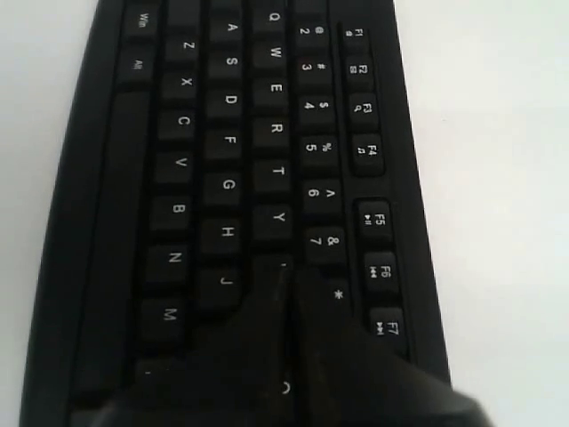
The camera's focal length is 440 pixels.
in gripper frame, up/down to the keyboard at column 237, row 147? up by 3.1 centimeters
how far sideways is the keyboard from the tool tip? left by 1.9 centimeters
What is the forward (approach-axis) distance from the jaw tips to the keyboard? 6.7 centimeters
